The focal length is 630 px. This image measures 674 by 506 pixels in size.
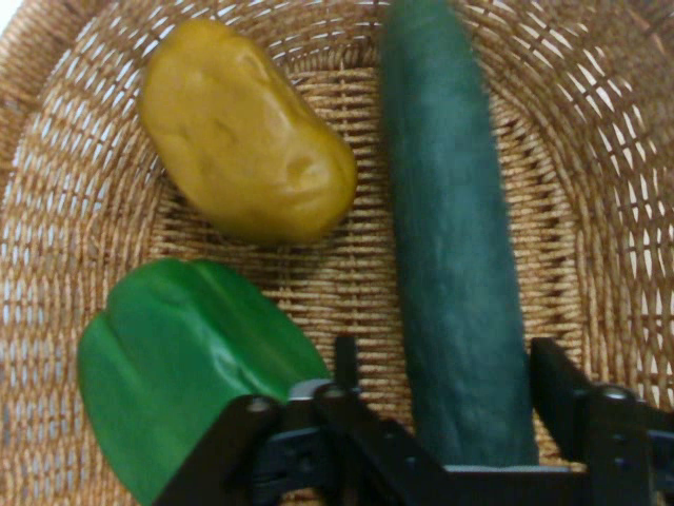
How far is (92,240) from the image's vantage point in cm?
26.8

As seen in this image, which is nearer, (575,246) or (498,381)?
(498,381)

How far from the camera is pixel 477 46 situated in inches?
9.42

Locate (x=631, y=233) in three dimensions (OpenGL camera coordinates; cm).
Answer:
(9.9, 0.6, -21.6)

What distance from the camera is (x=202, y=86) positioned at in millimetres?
218

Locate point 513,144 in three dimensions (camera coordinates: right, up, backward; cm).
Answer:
(6.7, 4.1, -24.3)

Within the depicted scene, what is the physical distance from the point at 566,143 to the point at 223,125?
0.402 feet

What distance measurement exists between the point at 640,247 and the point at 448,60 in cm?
8.9

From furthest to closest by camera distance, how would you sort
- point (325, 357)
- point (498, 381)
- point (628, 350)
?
point (325, 357)
point (628, 350)
point (498, 381)

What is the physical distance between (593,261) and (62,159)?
0.20m

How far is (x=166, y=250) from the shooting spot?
275 millimetres

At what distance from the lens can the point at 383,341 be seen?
0.25m

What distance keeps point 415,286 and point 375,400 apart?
0.08m

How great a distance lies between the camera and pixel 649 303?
0.21m

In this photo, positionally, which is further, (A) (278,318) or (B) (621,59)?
(A) (278,318)

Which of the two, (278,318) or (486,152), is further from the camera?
(278,318)

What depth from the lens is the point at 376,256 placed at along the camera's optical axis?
25.3 centimetres

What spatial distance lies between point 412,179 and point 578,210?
7.5 cm

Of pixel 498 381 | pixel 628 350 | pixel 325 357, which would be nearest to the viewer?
pixel 498 381

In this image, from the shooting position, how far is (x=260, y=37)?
0.840 ft

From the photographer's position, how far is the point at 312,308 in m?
0.26

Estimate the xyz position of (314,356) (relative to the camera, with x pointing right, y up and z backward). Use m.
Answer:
(-0.009, -0.038, -0.233)

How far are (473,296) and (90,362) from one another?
128 millimetres
